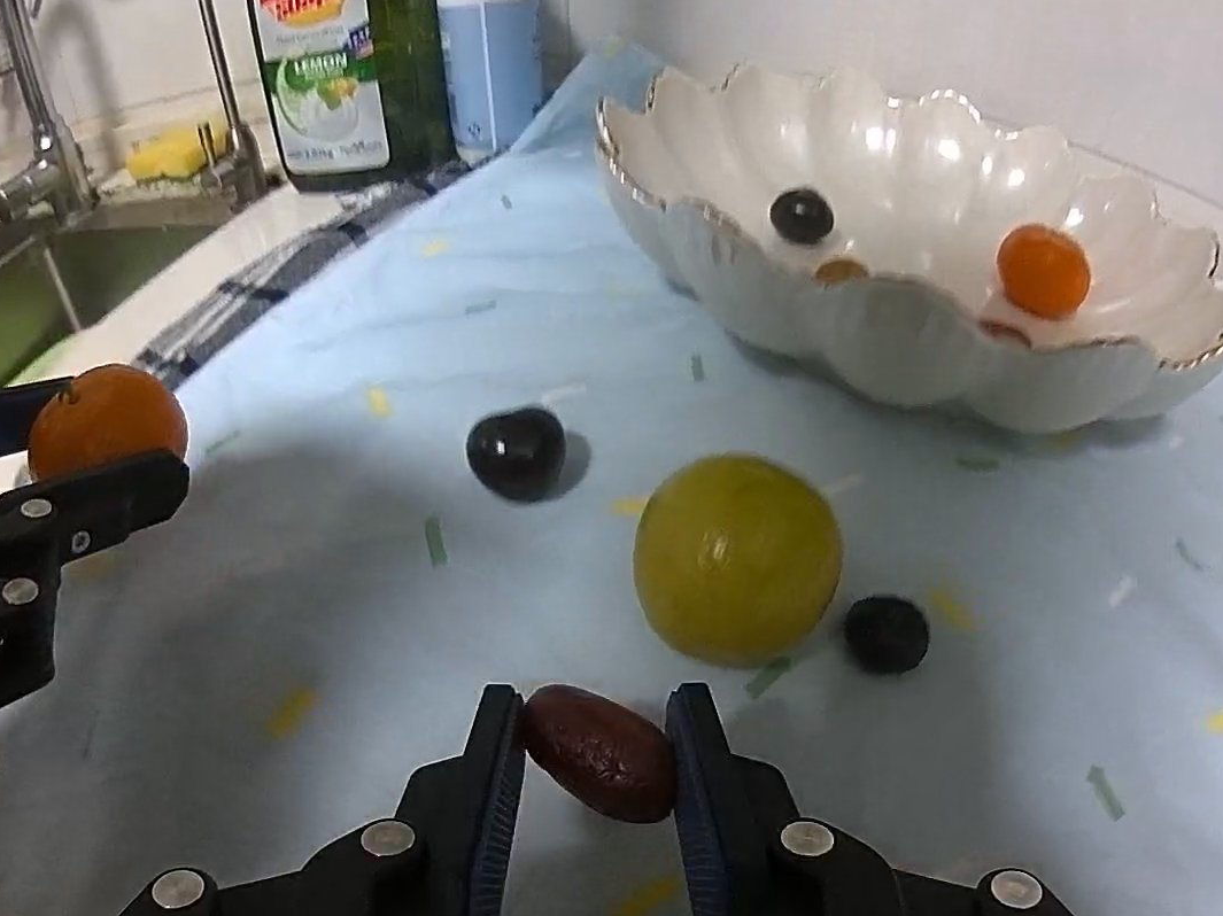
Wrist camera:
Q1. Is the sign of range_to(the glossy black plum) minus range_to(the green dish soap bottle at pixel (333, 35)) negative or positive?
A1. negative

Q2. Which side edge, right or left, could the white scalloped ceramic bowl at pixel (1137, 402) reach only after the longer sideways trip?
A2. left

Q3. Which side of the big yellow-green citrus fruit at pixel (737, 574), left or right in the camera view, faces away from the glossy black plum?
A3. right

Q4. With 12 o'clock as straight ahead, which is closer to the direction of the white scalloped ceramic bowl at pixel (1137, 402) for a viewer in front of the camera looking back at it: 9 o'clock or 3 o'clock?
A4. 9 o'clock

Q5. Suppose the green dish soap bottle at pixel (333, 35) leans over sideways onto the glossy black plum. Which side of the green dish soap bottle at pixel (333, 35) should be propped, right or left, camera's view?
A5. right

Q6. If each object's y is its pixel distance from the top edge of the image, which is farther from zero, the big yellow-green citrus fruit at pixel (737, 574) or the blue pump bottle at pixel (488, 57)?
A6. the big yellow-green citrus fruit

